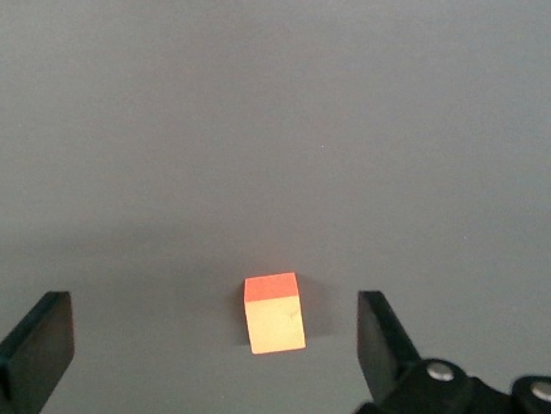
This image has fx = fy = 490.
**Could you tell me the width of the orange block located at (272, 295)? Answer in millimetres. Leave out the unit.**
59

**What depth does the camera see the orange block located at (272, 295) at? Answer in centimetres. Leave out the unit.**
55

